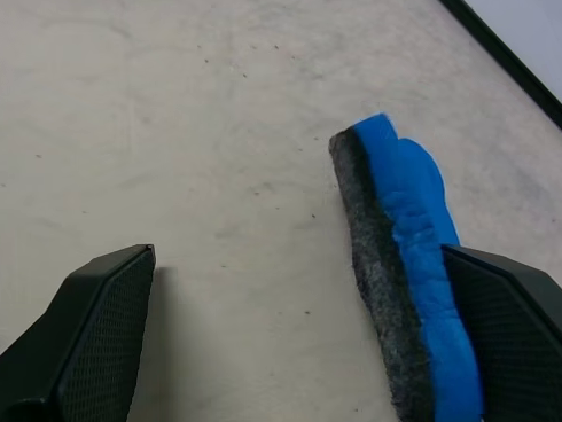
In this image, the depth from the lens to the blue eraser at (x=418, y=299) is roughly 9 centimeters.
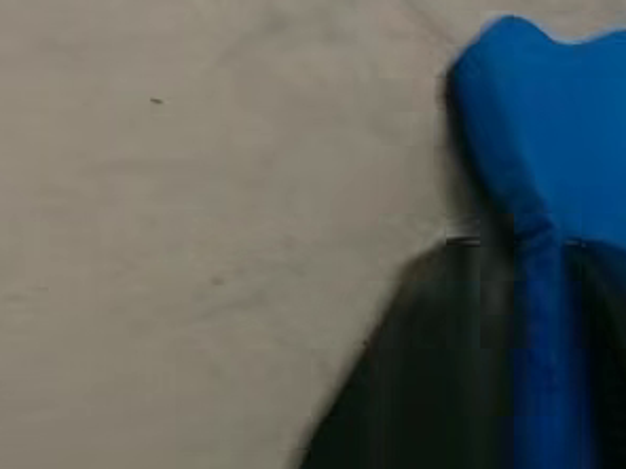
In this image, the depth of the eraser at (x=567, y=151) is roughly 11 centimeters.
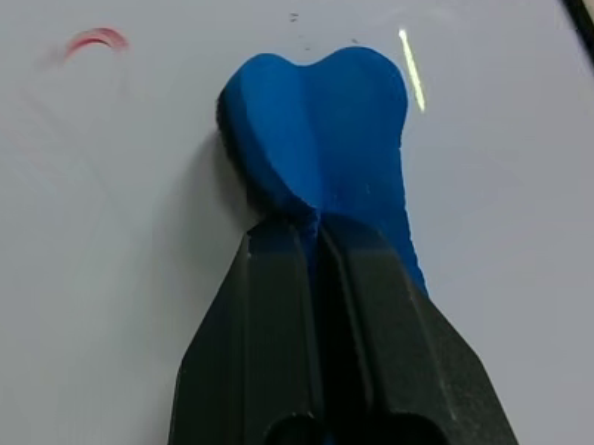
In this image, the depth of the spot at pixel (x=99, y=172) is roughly 11 centimeters.
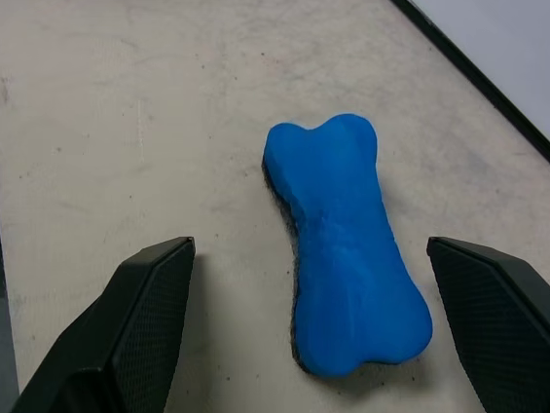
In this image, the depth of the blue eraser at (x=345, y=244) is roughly 10 centimeters.
